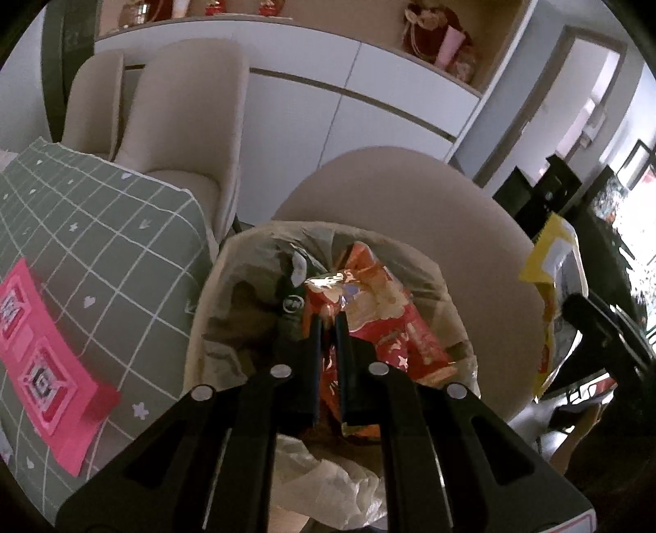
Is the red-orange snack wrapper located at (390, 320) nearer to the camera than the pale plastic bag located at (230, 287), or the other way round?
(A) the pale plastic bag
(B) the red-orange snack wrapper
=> (B) the red-orange snack wrapper
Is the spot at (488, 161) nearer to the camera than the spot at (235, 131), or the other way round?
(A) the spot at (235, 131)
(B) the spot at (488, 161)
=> (A) the spot at (235, 131)
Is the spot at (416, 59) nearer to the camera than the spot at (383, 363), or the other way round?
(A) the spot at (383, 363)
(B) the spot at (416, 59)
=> (A) the spot at (383, 363)
